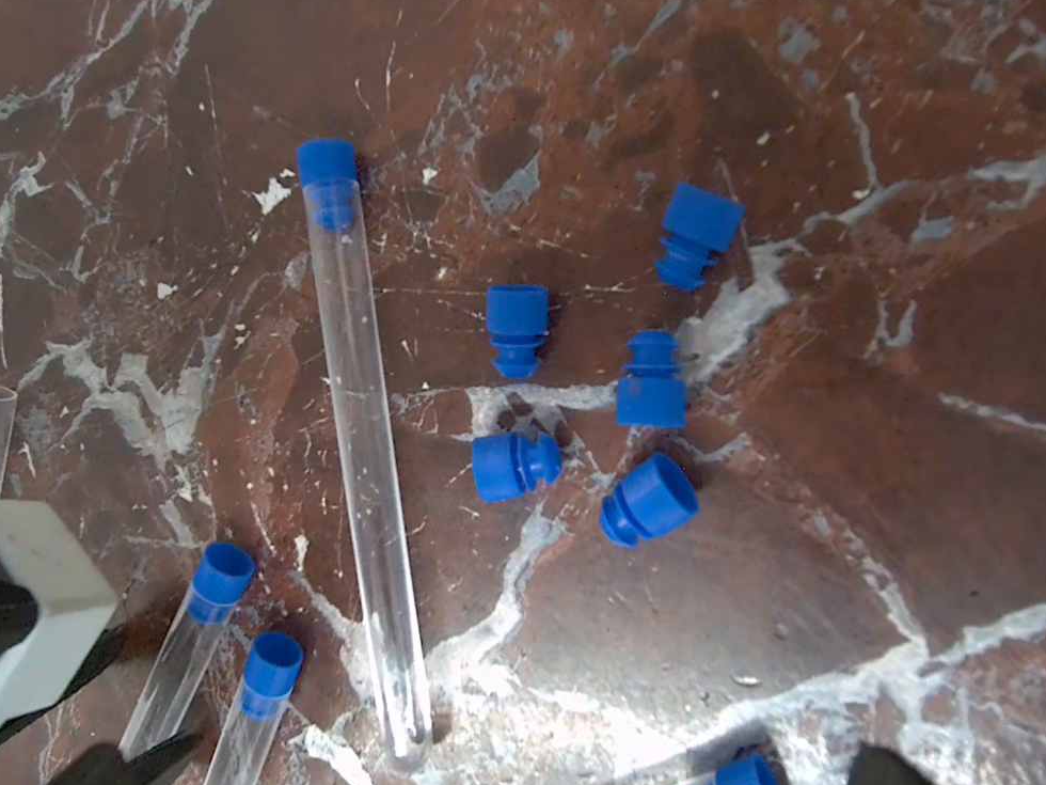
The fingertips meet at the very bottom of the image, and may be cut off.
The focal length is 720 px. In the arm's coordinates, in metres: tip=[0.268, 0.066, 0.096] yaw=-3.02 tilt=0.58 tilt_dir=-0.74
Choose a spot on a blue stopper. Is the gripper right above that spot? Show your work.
Blue stopper: pixel (652, 501)
Spot straight below the gripper: (630, 571)
Gap right in the picture ≈ 0.009 m
Gap up in the picture ≈ 0.020 m
Picture right, in the arm's axes = (cos(yaw), sin(yaw)) = (cos(-3.02), sin(-3.02)) = (-0.993, -0.121)
Picture up, in the arm's axes = (-sin(yaw), cos(yaw)) = (0.121, -0.993)
Move = gap right * picture right + gap up * picture up = 0.009 * (-0.993, -0.121) + 0.020 * (0.121, -0.993) = (-0.007, -0.021) m
Goal = tip + move = (0.268, 0.066) + (-0.007, -0.021) = (0.261, 0.045) m
Length of the move = sqrt((-0.007)^2 + (-0.021)^2) = 0.022 m
Lined up (within 0.02 m)? 0.022 >= 0.02, so no
